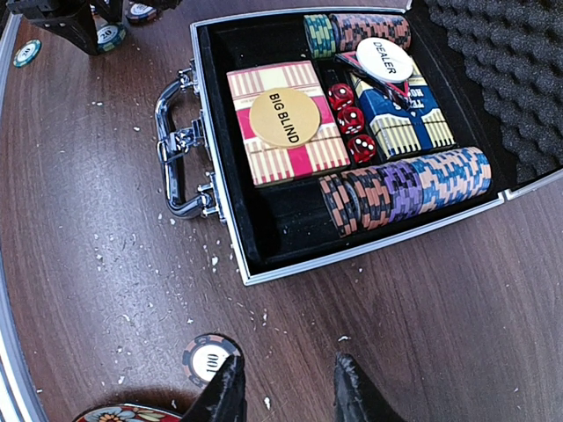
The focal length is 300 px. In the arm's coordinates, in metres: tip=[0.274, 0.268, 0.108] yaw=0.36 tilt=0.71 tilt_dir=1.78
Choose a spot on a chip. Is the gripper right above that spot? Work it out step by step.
Chip: at (206, 353)
Where the gripper would land: (271, 334)
Gap right in the picture ≈ -0.043 m
Gap up in the picture ≈ -0.014 m
Picture right, in the arm's axes = (cos(yaw), sin(yaw)) = (cos(0.36), sin(0.36)) = (0.936, 0.352)
Picture up, in the arm's axes = (-sin(yaw), cos(yaw)) = (-0.352, 0.936)
Move = gap right × picture right + gap up × picture up = -0.043 × (0.936, 0.352) + (-0.014) × (-0.352, 0.936) = (-0.035, -0.028) m
New position = tip + move = (0.274, 0.268) + (-0.035, -0.028) = (0.239, 0.240) m
Distance to move = √((-0.035)² + (-0.028)²) = 0.045 m
Lined up (within 0.02 m)? 0.045 ≥ 0.02, so no
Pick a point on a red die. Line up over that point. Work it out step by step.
Red die: at (340, 94)
Where the gripper would land: (271, 334)
Gap right in the picture ≈ 0.050 m
Gap up in the picture ≈ 0.168 m
Picture right, in the arm's axes = (cos(yaw), sin(yaw)) = (cos(0.36), sin(0.36)) = (0.936, 0.352)
Picture up, in the arm's axes = (-sin(yaw), cos(yaw)) = (-0.352, 0.936)
Move = gap right × picture right + gap up × picture up = 0.050 × (0.936, 0.352) + 0.168 × (-0.352, 0.936) = (-0.012, 0.175) m
New position = tip + move = (0.274, 0.268) + (-0.012, 0.175) = (0.262, 0.443) m
Distance to move = √((-0.012)² + 0.175²) = 0.175 m
Lined up before moving (within 0.02 m)? 0.175 ≥ 0.02, so no
